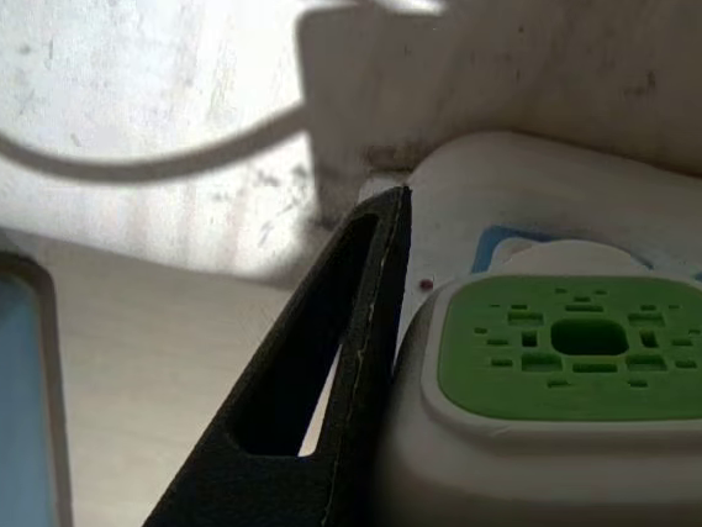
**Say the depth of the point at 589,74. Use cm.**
About 15.5 cm.

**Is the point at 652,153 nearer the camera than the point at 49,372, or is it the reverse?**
The point at 652,153 is nearer.

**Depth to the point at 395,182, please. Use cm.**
Looks like 17.6 cm.

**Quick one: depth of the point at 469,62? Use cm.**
It's about 16.0 cm away.

